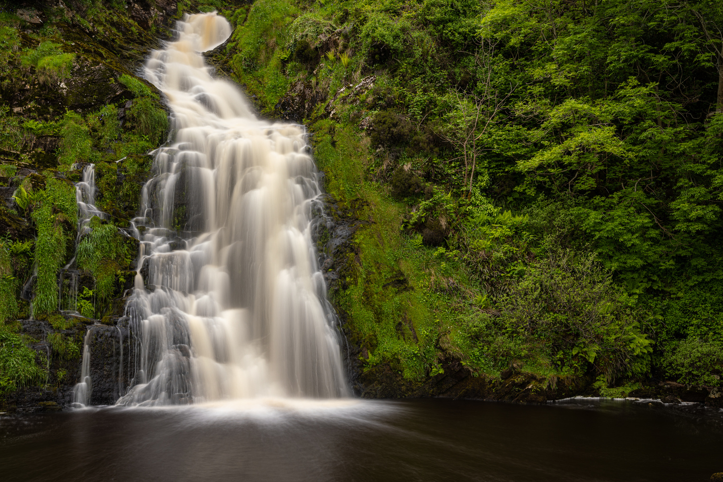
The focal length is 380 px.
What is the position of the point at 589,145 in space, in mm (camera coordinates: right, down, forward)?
(7042, -2962, 11836)

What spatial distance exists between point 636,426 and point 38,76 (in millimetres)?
20807

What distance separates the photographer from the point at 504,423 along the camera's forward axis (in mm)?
8125

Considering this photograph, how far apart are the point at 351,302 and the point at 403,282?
1758mm

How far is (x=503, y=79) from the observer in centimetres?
1552

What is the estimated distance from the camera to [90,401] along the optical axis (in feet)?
28.8

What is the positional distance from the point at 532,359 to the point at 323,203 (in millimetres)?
7953

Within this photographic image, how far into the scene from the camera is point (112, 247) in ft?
34.6

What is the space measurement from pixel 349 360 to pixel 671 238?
33.3ft

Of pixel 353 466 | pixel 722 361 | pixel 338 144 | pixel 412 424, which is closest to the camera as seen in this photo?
pixel 353 466

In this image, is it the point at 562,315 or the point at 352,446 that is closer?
the point at 352,446

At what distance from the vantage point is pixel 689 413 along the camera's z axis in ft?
29.9

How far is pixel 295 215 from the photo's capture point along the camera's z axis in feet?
42.9

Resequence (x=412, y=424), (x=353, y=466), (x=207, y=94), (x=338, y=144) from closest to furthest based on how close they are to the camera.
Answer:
(x=353, y=466) → (x=412, y=424) → (x=338, y=144) → (x=207, y=94)

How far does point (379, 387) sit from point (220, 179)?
903cm

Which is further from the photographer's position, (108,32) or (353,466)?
(108,32)

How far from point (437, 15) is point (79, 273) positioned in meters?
16.1

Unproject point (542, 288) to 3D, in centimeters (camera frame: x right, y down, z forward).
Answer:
(518, 137, 1094)

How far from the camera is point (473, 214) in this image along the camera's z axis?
42.7 ft

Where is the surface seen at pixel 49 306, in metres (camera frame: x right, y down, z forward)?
(-7.53, 1.59, 9.25)

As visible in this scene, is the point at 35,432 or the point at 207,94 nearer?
the point at 35,432

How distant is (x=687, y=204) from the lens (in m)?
10.3

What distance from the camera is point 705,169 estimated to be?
34.9 feet
